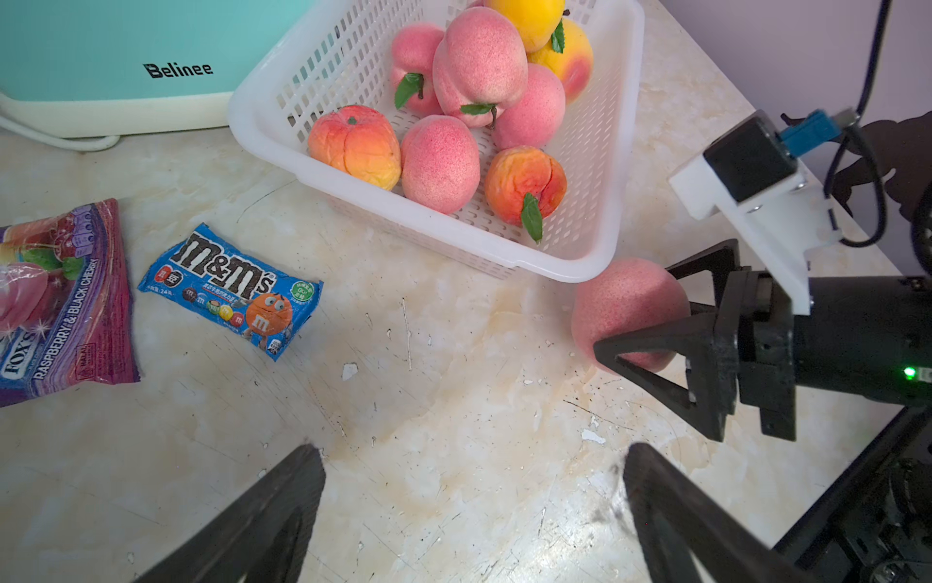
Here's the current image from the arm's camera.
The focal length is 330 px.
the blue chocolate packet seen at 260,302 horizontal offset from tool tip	15 centimetres to the left
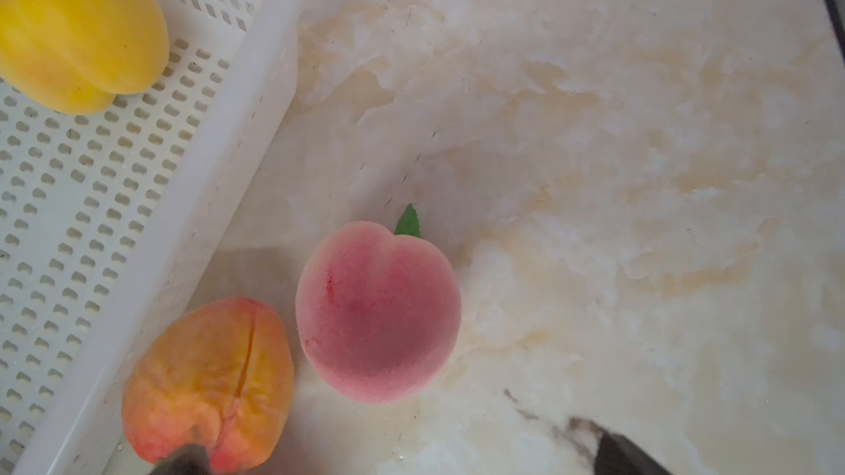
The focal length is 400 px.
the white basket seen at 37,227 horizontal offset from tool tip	21 centimetres to the left
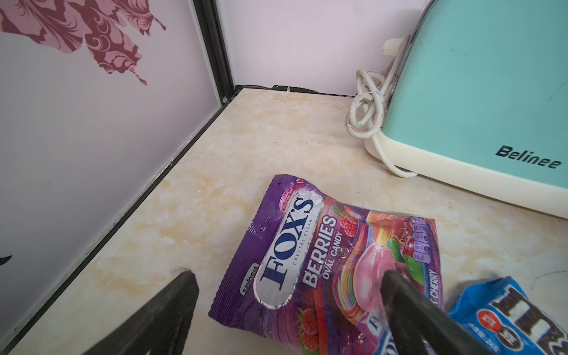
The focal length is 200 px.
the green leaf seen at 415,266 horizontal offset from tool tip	10 centimetres to the right
